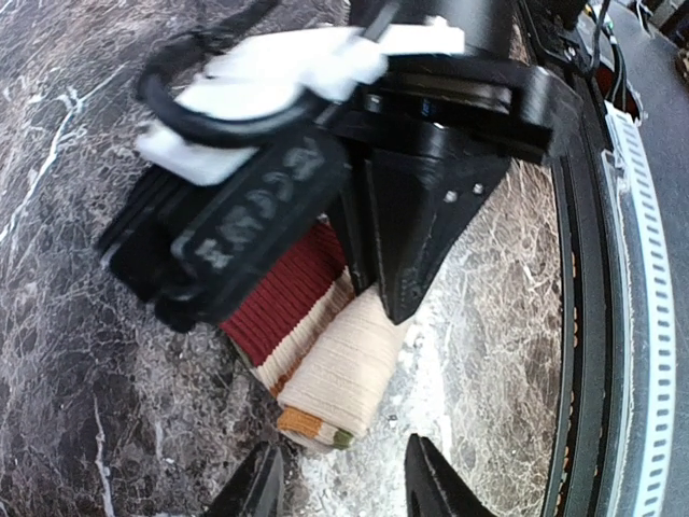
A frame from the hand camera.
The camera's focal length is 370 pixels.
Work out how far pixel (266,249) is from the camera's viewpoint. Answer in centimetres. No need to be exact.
Pixel (266,249) sits about 7 cm away.
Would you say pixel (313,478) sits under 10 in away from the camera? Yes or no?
yes
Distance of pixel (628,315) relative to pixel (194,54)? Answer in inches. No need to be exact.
roughly 11 in
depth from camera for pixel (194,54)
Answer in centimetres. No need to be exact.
The camera is 7 cm from pixel (194,54).
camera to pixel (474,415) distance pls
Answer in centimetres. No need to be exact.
17 cm from the camera.
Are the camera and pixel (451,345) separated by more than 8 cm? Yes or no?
yes
